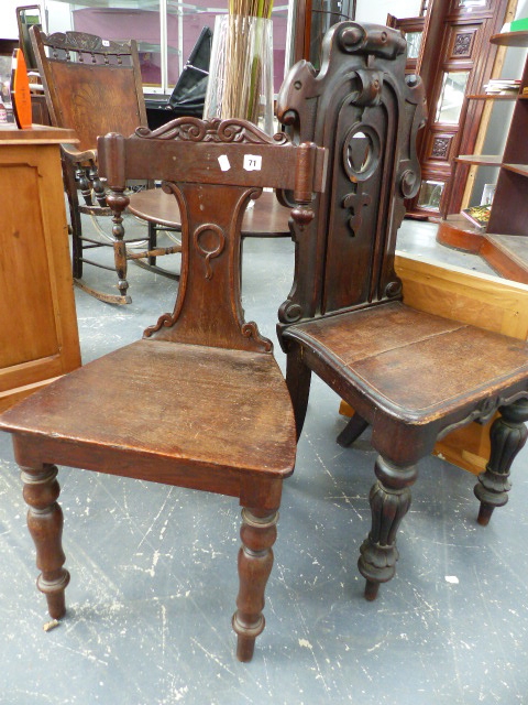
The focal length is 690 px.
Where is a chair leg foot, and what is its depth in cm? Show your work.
Position in the image: (46, 533)
Edge pixels: (39, 468), (57, 618)
Span in the image = sqrt((57 - 39)**2 + (618 - 468)**2) = 151 px
True span ~ 29.1 cm
Distance from the camera = focal length * true span / span in the image = 690 * 29.1 / 151 = 133.0 cm
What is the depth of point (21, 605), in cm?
143.7
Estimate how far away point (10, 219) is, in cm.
179.8
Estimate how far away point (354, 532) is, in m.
1.650
